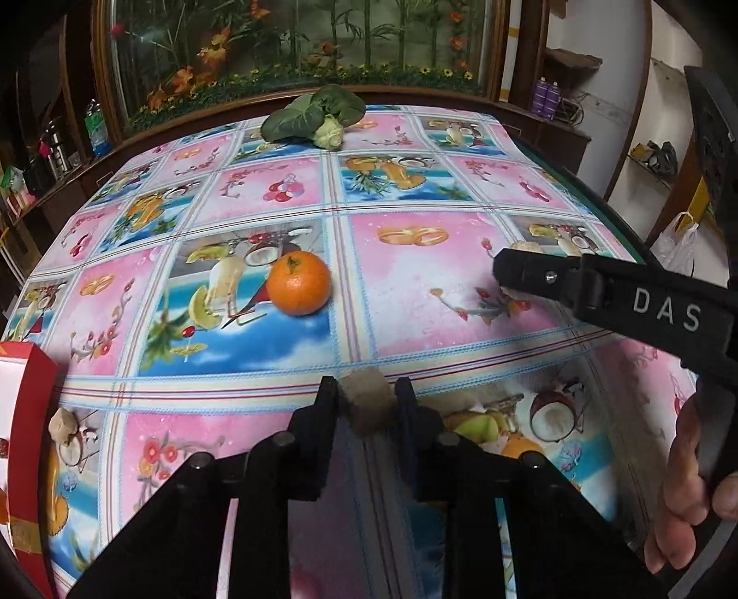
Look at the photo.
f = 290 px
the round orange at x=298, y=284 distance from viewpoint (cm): 13.9
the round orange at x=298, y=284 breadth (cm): 3.4
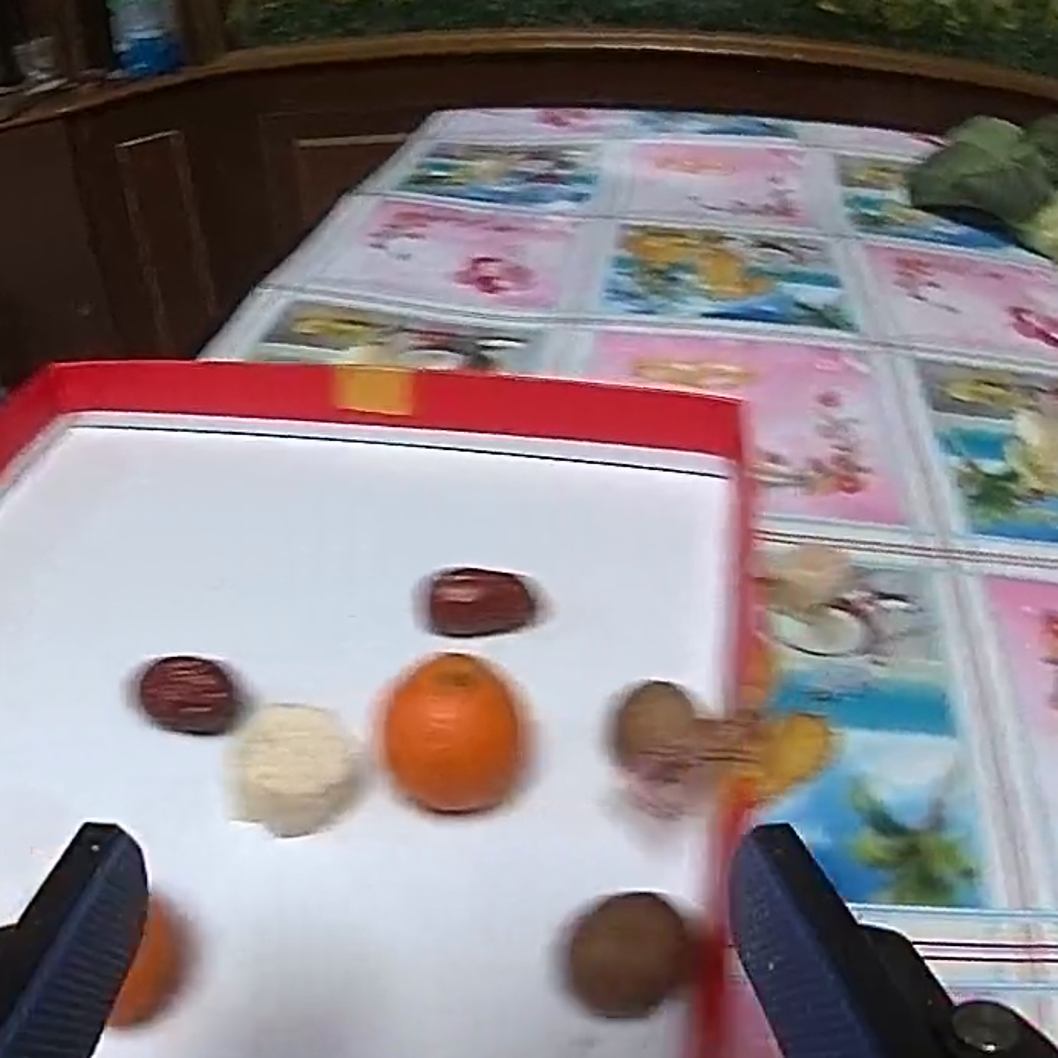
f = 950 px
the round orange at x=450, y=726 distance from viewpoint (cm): 19.2
